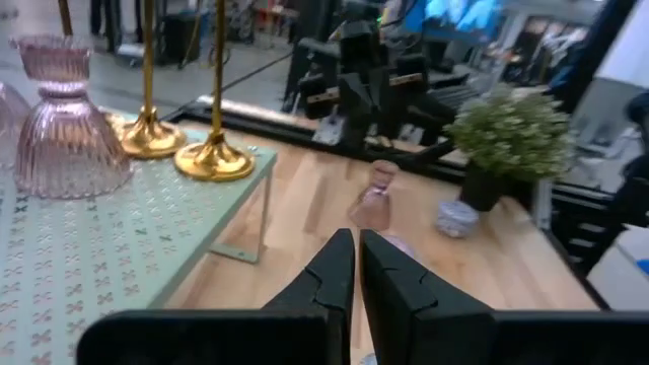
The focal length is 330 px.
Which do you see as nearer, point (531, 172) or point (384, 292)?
point (384, 292)

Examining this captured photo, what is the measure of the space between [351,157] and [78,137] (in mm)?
569

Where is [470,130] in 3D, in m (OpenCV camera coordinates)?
(0.241, -0.094, 0.552)

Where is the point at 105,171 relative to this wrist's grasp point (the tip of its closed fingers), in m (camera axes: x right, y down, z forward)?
(-0.170, -0.029, 0.125)

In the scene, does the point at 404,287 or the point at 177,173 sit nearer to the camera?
the point at 404,287

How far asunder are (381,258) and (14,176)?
26.1cm

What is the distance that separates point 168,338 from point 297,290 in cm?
3.2

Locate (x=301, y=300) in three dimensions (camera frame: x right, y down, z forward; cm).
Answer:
(-0.5, 2.1, 6.1)

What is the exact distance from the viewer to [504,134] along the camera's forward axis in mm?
528

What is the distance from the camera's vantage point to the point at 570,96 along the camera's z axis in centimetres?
55.7

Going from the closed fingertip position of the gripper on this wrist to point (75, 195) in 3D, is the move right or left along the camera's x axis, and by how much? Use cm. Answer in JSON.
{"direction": "left", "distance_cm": 18.2}

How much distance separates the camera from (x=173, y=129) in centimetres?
29.7

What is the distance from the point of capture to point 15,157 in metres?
0.220

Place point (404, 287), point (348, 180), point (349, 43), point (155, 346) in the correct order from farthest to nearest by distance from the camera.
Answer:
point (348, 180) > point (349, 43) > point (404, 287) > point (155, 346)

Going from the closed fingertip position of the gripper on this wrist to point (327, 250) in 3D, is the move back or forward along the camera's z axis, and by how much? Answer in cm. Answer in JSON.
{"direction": "back", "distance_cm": 2.3}

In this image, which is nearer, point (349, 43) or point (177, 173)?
point (177, 173)

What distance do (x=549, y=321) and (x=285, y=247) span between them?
1.489ft

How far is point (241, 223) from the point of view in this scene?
503 mm

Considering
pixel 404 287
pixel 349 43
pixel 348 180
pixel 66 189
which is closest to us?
pixel 404 287

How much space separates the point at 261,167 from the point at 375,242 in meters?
0.230

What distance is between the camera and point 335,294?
0.209ft

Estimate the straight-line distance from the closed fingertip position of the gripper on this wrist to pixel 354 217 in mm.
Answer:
447

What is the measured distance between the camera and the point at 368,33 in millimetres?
504

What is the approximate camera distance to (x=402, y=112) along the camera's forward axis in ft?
1.743

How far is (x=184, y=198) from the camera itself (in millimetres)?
243

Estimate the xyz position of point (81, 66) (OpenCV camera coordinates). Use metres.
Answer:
(-0.158, -0.077, 0.209)

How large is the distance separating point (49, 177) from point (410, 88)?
18.01 inches
